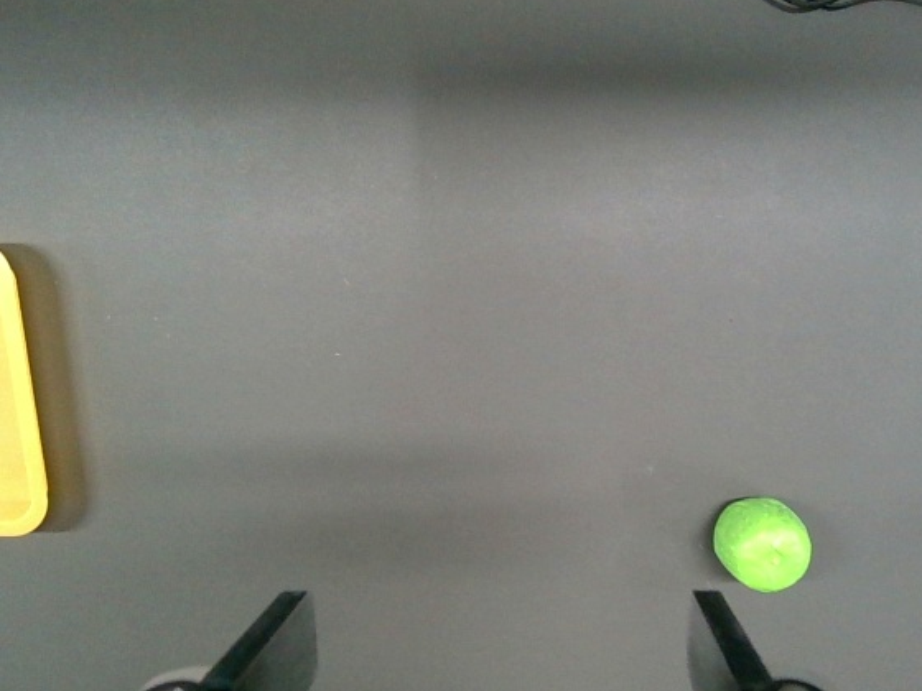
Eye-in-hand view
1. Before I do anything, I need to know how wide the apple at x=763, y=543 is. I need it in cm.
8 cm.
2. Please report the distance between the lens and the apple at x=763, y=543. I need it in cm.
50 cm.
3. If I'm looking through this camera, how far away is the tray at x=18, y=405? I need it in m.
0.55 m.
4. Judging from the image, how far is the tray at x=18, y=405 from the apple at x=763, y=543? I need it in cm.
64 cm.
